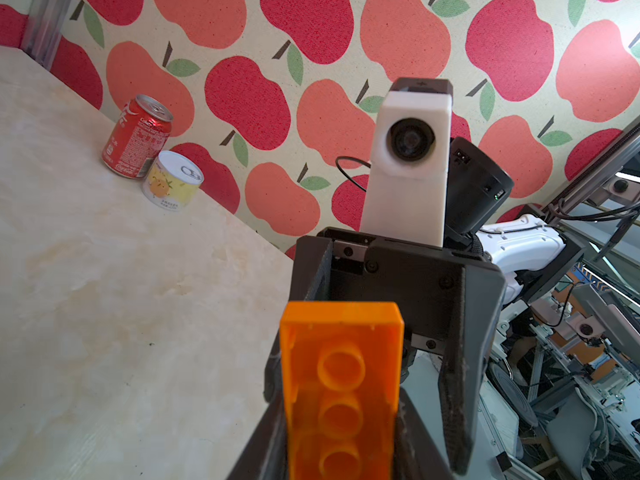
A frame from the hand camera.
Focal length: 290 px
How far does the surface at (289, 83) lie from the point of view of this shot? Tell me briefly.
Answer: From the lens, the surface at (289, 83) is about 59cm away.
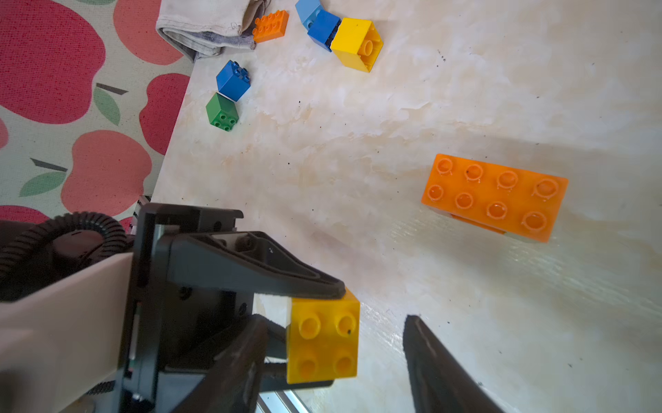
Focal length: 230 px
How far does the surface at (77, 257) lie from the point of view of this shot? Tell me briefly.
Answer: From the lens, the surface at (77, 257) is about 12cm away.
